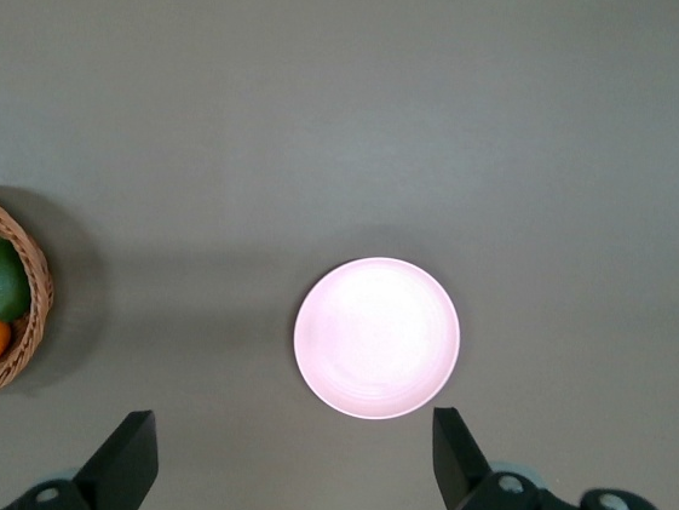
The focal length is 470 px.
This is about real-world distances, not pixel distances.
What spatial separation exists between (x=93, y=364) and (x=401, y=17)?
0.56m

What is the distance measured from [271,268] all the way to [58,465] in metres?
0.37

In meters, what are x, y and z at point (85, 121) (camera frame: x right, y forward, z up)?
(-0.298, 0.533, 0.156)

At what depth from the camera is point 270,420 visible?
0.59m

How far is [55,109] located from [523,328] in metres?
0.62

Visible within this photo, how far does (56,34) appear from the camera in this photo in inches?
20.49

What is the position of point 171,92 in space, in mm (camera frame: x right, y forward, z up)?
(-196, 535, 189)

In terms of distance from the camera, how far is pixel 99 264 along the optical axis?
55.2cm

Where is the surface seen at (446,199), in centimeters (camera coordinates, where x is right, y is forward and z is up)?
(12.8, 56.7, 6.7)

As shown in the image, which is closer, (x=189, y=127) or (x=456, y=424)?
(x=456, y=424)

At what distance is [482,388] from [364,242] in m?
0.24

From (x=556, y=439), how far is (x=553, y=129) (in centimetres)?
39.2

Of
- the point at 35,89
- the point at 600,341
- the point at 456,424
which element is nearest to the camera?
the point at 456,424

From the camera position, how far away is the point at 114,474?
11.9 centimetres

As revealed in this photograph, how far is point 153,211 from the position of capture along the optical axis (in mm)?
549

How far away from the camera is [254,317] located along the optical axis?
57.0cm

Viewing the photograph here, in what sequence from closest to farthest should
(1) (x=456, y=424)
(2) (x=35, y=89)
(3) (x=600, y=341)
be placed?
(1) (x=456, y=424)
(2) (x=35, y=89)
(3) (x=600, y=341)

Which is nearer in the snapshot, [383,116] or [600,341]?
[383,116]

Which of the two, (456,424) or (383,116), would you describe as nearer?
(456,424)

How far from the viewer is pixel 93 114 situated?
20.97 inches

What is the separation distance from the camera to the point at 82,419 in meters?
0.57

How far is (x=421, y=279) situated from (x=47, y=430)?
1.636 feet

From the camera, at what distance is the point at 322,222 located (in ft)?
1.84
